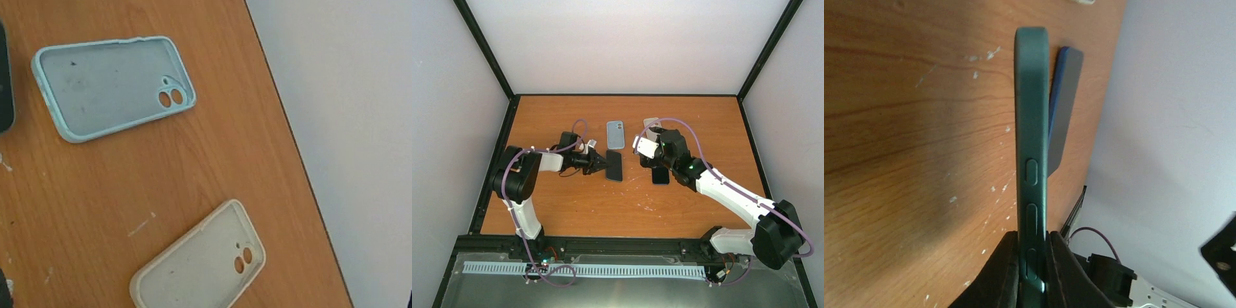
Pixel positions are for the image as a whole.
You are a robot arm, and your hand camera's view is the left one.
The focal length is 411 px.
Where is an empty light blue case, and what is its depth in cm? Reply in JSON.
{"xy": [112, 86], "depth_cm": 34.5}
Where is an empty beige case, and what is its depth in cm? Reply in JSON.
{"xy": [199, 279], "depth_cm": 35.3}
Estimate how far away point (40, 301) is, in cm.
26.1
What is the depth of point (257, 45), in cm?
53.6
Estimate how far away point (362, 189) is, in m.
0.521
